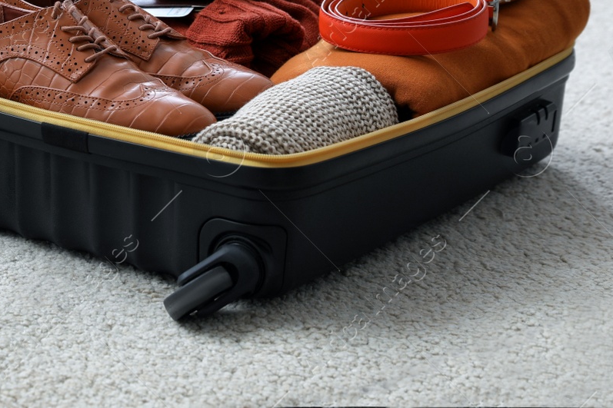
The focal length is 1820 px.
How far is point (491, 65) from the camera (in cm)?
148.3
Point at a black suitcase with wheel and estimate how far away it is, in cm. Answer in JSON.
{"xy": [210, 187], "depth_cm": 135.4}
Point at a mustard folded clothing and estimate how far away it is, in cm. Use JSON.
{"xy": [478, 61], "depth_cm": 147.2}
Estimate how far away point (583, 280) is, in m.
1.416
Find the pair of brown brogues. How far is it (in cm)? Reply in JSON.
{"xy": [85, 58], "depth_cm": 143.0}
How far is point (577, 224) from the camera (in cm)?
150.0
